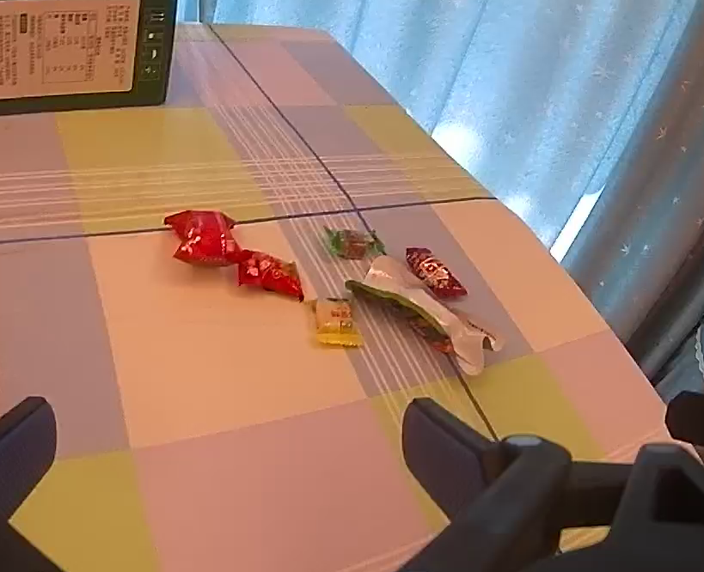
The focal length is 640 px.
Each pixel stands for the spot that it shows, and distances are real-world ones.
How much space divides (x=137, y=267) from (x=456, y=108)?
762 mm

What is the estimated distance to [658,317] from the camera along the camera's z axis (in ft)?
4.638

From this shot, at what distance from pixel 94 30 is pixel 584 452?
20.34 inches

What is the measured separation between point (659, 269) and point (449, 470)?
136.4cm

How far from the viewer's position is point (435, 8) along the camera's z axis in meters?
0.893

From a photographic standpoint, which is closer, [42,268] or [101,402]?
[101,402]

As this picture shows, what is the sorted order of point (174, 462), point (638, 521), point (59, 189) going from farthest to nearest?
point (59, 189) → point (174, 462) → point (638, 521)

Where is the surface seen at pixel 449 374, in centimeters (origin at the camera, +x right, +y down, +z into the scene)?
(6.7, 6.0, 43.3)

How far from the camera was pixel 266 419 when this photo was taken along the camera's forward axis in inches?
14.34

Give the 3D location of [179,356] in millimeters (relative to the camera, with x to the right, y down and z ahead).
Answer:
(-104, 44, 378)

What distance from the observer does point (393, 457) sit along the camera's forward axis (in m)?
0.371

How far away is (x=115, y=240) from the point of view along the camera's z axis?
43.2cm

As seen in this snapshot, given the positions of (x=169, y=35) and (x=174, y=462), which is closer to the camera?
(x=174, y=462)

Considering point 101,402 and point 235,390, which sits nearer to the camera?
point 101,402

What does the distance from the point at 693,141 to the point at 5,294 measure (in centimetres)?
126.4

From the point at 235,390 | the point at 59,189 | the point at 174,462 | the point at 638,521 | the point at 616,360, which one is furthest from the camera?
the point at 616,360

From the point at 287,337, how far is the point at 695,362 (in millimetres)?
1184

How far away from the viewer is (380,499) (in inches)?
13.64

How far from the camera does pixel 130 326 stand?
382 millimetres

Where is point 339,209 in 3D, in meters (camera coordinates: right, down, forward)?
(-0.010, -0.064, 0.534)

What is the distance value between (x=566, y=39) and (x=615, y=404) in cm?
71.5

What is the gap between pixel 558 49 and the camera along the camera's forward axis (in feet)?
3.195

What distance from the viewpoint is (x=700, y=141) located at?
1152mm
